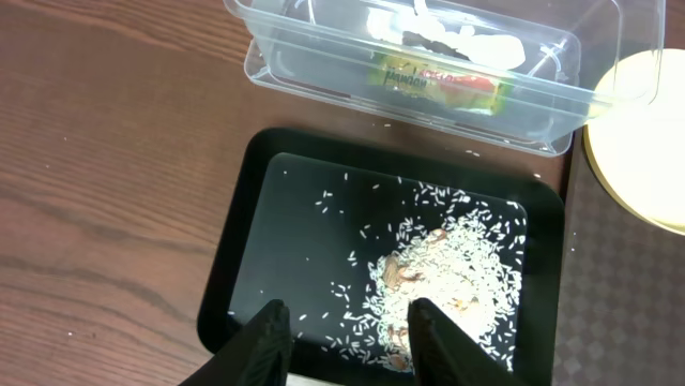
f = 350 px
Operator: How far does pixel (492, 279) lie from the point of view of this shot?
Robot: 30.9 centimeters
Operator: Depth estimate for pixel (197, 294), please.
Robot: 30.6 centimeters
Operator: How far is pixel (370, 172) from me, looking through this camera?
Robot: 32.9 centimeters
Operator: Distance, pixel (154, 41) to pixel (492, 279)?
Robot: 41.2 centimeters
Operator: Where along the depth axis is pixel (73, 261), counting from the camera?
Robot: 31.2 centimeters
